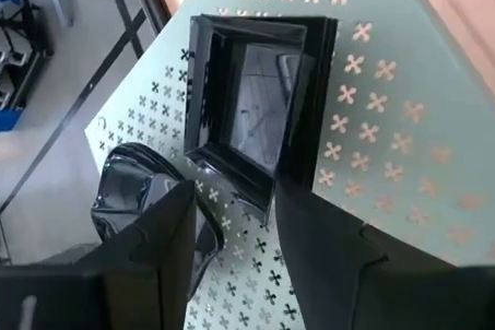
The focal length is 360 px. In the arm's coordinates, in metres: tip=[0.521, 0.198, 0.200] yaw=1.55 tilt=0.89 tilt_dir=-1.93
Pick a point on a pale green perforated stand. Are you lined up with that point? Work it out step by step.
Pale green perforated stand: at (378, 155)
Spot straight below the gripper: (324, 178)
Offset right in the image: about 0.021 m
Offset up in the image: about 0.011 m
Image right, in the arm's axes = (cos(yaw), sin(yaw)) = (cos(1.55), sin(1.55)) = (0.021, 1.000)
Image up, in the arm's axes = (-sin(yaw), cos(yaw)) = (-1.000, 0.021)
Move = offset right * image right + offset up * image up = 0.021 * (0.021, 1.000) + 0.011 * (-1.000, 0.021) = (-0.011, 0.021) m
Target = tip + move = (0.521, 0.198) + (-0.011, 0.021) = (0.510, 0.219) m
Distance to move = sqrt((-0.011)^2 + 0.021^2) = 0.024 m
Lined up (within 0.02 m)? 0.024 >= 0.02, so no
